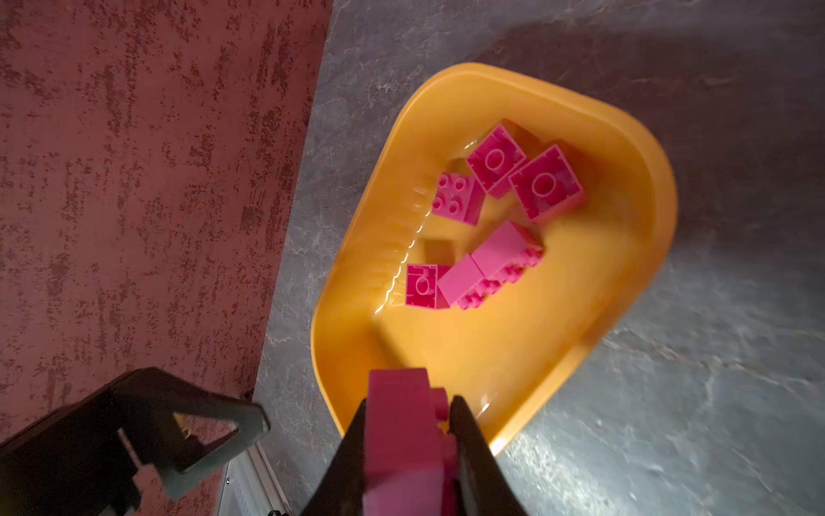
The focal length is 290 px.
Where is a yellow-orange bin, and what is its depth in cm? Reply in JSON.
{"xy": [643, 276], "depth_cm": 10.6}
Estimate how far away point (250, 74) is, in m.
0.400
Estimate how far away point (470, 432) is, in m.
0.071
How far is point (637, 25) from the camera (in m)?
0.166
